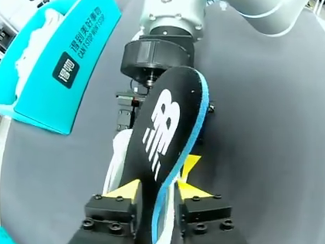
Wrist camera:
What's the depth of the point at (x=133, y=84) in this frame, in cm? Its depth is about 29.7 cm.
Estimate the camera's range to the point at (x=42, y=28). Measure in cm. Close to 30.5 cm.
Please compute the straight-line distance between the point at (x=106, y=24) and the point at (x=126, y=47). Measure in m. Around 0.277 m.
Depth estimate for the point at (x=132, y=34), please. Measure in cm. It's 34.8 cm away.
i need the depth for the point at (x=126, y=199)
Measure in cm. It's roughly 8.4 cm from the lens.
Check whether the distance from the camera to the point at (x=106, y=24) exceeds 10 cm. Yes.
